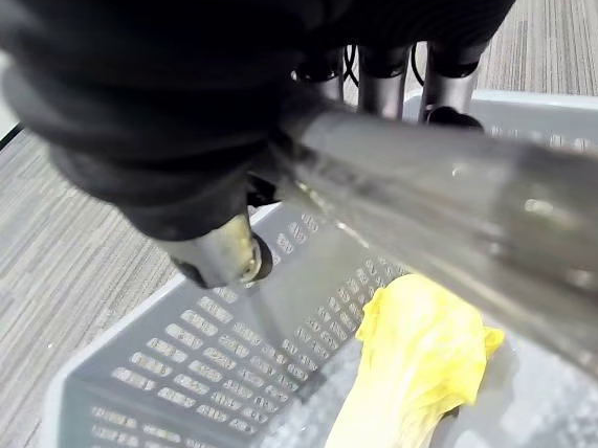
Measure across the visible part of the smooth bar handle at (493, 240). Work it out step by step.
True size ≈ 3.1 cm
Edge pixels: (461, 296), (549, 146)
Size in pixels = √((549 - 461)² + (296 - 146)²) = 174 px
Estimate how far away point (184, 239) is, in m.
0.078
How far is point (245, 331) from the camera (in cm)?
24.1
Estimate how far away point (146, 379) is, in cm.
20.7
